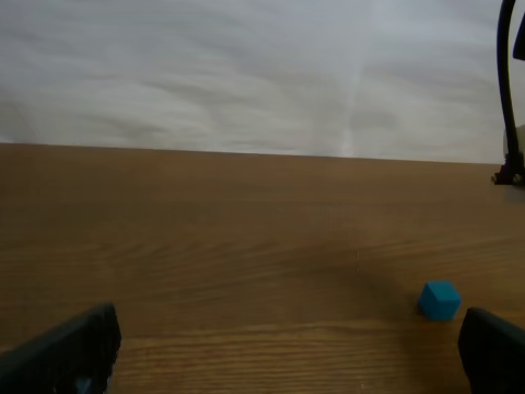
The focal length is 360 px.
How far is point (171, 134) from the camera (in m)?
0.61
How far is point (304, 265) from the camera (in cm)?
39.5
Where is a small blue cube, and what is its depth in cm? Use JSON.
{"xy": [440, 299], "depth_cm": 33.7}
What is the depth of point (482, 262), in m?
0.44
